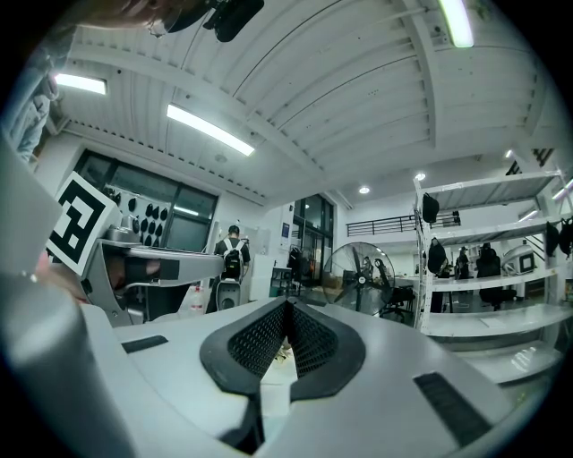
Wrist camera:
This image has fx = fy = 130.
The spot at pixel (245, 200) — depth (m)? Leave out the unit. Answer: 3.37
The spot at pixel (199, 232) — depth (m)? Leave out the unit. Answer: 2.77
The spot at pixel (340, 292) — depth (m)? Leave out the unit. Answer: 1.27
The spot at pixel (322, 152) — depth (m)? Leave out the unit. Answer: 1.95
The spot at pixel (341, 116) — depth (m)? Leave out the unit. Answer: 1.29
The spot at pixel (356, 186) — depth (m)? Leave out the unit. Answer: 6.10
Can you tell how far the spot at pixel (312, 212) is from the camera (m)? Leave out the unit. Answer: 6.06
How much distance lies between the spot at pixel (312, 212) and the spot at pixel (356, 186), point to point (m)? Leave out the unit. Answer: 2.66
